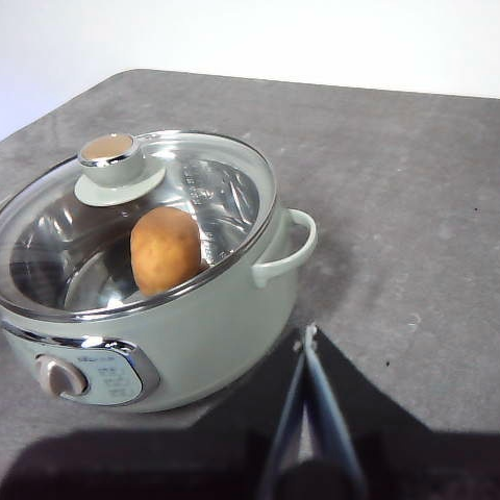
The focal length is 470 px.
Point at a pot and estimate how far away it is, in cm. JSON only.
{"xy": [102, 344], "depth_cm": 31.4}
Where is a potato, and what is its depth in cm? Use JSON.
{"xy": [165, 234], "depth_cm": 40.2}
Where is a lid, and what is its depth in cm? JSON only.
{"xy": [53, 257], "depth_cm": 43.2}
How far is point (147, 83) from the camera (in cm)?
96.6
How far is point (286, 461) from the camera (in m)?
0.101
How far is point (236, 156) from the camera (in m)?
0.444
